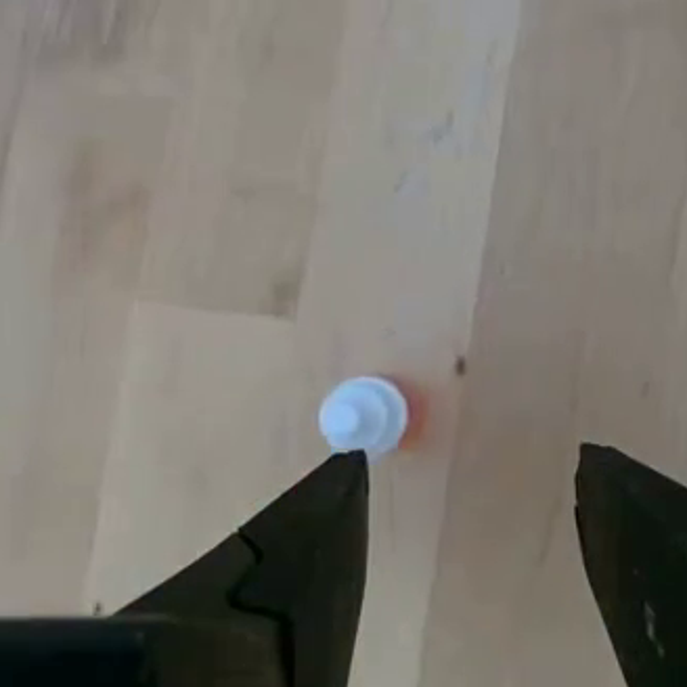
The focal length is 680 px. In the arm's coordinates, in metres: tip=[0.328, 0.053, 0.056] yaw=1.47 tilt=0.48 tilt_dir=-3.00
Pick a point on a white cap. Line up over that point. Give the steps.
White cap: pixel (365, 415)
Going straight down, the gripper lands at: (475, 448)
Offset right in the picture ≈ -0.027 m
Offset up in the picture ≈ 0.009 m
Picture right, in the arm's axes = (cos(yaw), sin(yaw)) = (cos(1.47), sin(1.47)) = (0.101, 0.995)
Picture up, in the arm's axes = (-sin(yaw), cos(yaw)) = (-0.995, 0.101)
Move = offset right × picture right + offset up × picture up = -0.027 × (0.101, 0.995) + 0.009 × (-0.995, 0.101) = (-0.012, -0.026) m
Goal = tip + move = (0.328, 0.053) + (-0.012, -0.026) = (0.316, 0.027) m
Distance to move = √((-0.012)² + (-0.026)²) = 0.029 m
Already lined up (within 0.02 m)? 0.029 ≥ 0.02, so no
